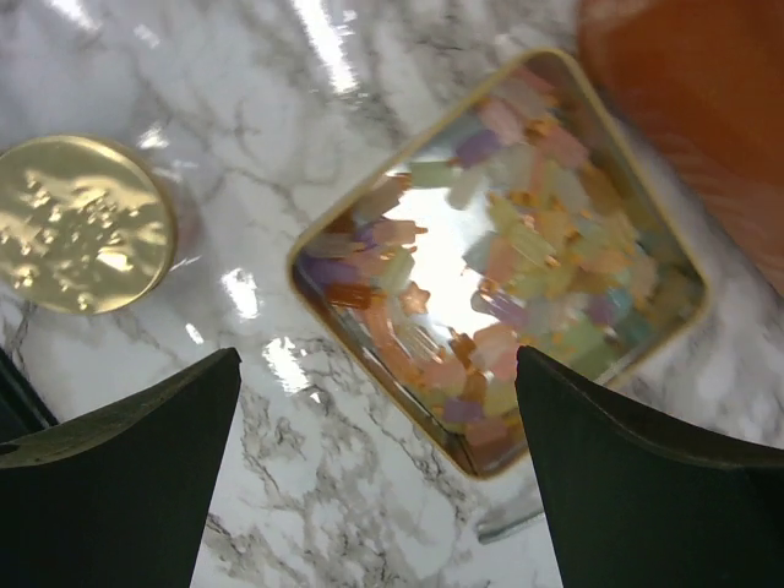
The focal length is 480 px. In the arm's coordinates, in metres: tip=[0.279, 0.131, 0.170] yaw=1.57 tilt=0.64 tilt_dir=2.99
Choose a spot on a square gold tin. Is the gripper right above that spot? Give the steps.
Square gold tin: pixel (679, 299)
Where the gripper would land: (357, 273)
Error right in the image ≈ 0.198 m
Error up in the image ≈ -0.019 m
Image right, in the arm's axes = (cos(yaw), sin(yaw)) = (cos(1.57), sin(1.57)) = (0.001, 1.000)
Image up, in the arm's axes = (-sin(yaw), cos(yaw)) = (-1.000, 0.001)
Move = error right * image right + error up * image up = 0.198 * (0.001, 1.000) + (-0.019) * (-1.000, 0.001) = (0.019, 0.198) m
New position = tip + move = (0.279, 0.131) + (0.019, 0.198) = (0.298, 0.329) m
Distance to move = sqrt(0.019^2 + 0.198^2) = 0.199 m
Lined up (within 0.02 m)? 0.199 >= 0.02, so no
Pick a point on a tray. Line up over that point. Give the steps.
Tray: pixel (512, 229)
Where the gripper would land: (357, 273)
Error right in the image ≈ 0.097 m
Error up in the image ≈ 0.024 m
Image right, in the arm's axes = (cos(yaw), sin(yaw)) = (cos(1.57), sin(1.57)) = (0.001, 1.000)
Image up, in the arm's axes = (-sin(yaw), cos(yaw)) = (-1.000, 0.001)
Move = error right * image right + error up * image up = 0.097 * (0.001, 1.000) + 0.024 * (-1.000, 0.001) = (-0.024, 0.097) m
New position = tip + move = (0.279, 0.131) + (-0.024, 0.097) = (0.255, 0.228) m
Distance to move = sqrt((-0.024)^2 + 0.097^2) = 0.100 m
Lined up before the move (within 0.02 m)? 0.100 >= 0.02, so no
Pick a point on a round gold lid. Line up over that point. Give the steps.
Round gold lid: pixel (88, 229)
Where the gripper would land: (357, 273)
Error right in the image ≈ -0.125 m
Error up in the image ≈ 0.034 m
Image right, in the arm's axes = (cos(yaw), sin(yaw)) = (cos(1.57), sin(1.57)) = (0.001, 1.000)
Image up, in the arm's axes = (-sin(yaw), cos(yaw)) = (-1.000, 0.001)
Move = error right * image right + error up * image up = -0.125 * (0.001, 1.000) + 0.034 * (-1.000, 0.001) = (-0.034, -0.125) m
New position = tip + move = (0.279, 0.131) + (-0.034, -0.125) = (0.245, 0.006) m
Distance to move = sqrt((-0.034)^2 + (-0.125)^2) = 0.130 m
Lined up before the move (within 0.02 m)? 0.130 >= 0.02, so no
